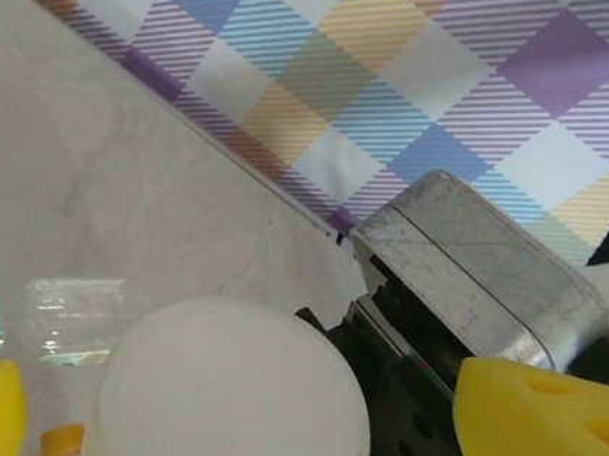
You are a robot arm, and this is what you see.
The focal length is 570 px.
lateral and vertical end effector move to the orange cap:
Left: 116 mm; down: 254 mm
the orange cap z-depth:
376 mm
